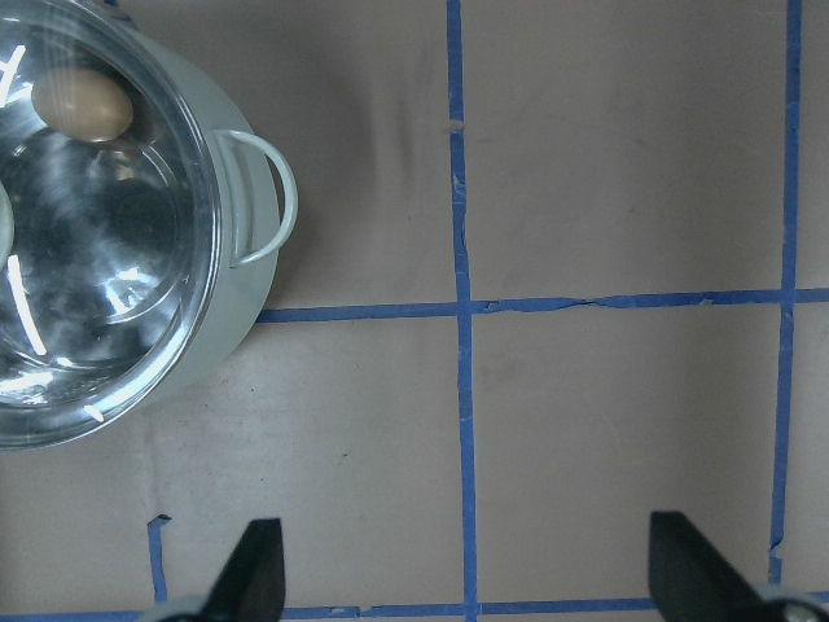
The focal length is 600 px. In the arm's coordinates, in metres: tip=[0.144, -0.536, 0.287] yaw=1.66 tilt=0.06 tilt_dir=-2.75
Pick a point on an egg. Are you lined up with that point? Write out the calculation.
Egg: pixel (79, 103)
Where the gripper would land: (441, 366)
Error right in the image ≈ -0.215 m
Error up in the image ≈ 0.175 m
Image right, in the arm's axes = (cos(yaw), sin(yaw)) = (cos(1.66), sin(1.66)) = (-0.089, 0.996)
Image up, in the arm's axes = (-sin(yaw), cos(yaw)) = (-0.996, -0.089)
Move = error right * image right + error up * image up = -0.215 * (-0.089, 0.996) + 0.175 * (-0.996, -0.089) = (-0.155, -0.230) m
New position = tip + move = (0.144, -0.536) + (-0.155, -0.230) = (-0.011, -0.766) m
Distance to move = sqrt((-0.155)^2 + (-0.230)^2) = 0.277 m
Lined up (within 0.02 m)? 0.277 >= 0.02, so no
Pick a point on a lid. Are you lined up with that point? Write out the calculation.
Lid: pixel (110, 206)
Where the gripper would land: (441, 366)
Error right in the image ≈ -0.217 m
Error up in the image ≈ 0.117 m
Image right, in the arm's axes = (cos(yaw), sin(yaw)) = (cos(1.66), sin(1.66)) = (-0.089, 0.996)
Image up, in the arm's axes = (-sin(yaw), cos(yaw)) = (-0.996, -0.089)
Move = error right * image right + error up * image up = -0.217 * (-0.089, 0.996) + 0.117 * (-0.996, -0.089) = (-0.097, -0.227) m
New position = tip + move = (0.144, -0.536) + (-0.097, -0.227) = (0.047, -0.763) m
Distance to move = sqrt((-0.097)^2 + (-0.227)^2) = 0.247 m
Lined up (within 0.02 m)? 0.247 >= 0.02, so no
